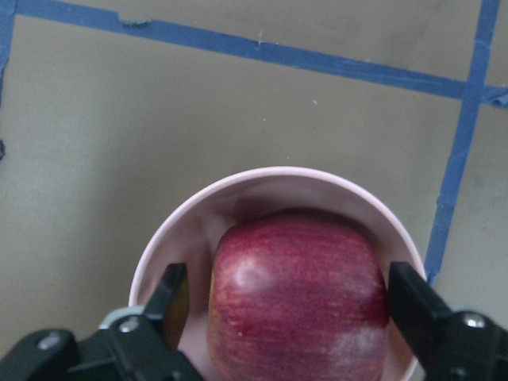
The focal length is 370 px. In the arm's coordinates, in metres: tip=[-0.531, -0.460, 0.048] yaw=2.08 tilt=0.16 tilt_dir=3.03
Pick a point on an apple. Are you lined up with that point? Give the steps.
Apple: at (298, 309)
Spot straight below the gripper: (287, 279)
Error right in the picture ≈ 0.001 m
Error up in the picture ≈ -0.003 m
Picture right, in the arm's axes = (cos(yaw), sin(yaw)) = (cos(2.08), sin(2.08)) = (-0.487, 0.873)
Picture up, in the arm's axes = (-sin(yaw), cos(yaw)) = (-0.873, -0.487)
Move = error right × picture right + error up × picture up = 0.001 × (-0.487, 0.873) + (-0.003) × (-0.873, -0.487) = (0.002, 0.002) m
Target = tip + move = (-0.531, -0.460) + (0.002, 0.002) = (-0.529, -0.458) m
Distance to move = √(0.002² + 0.002²) = 0.003 m
Lined up (within 0.02 m)? 0.003 < 0.02, so yes
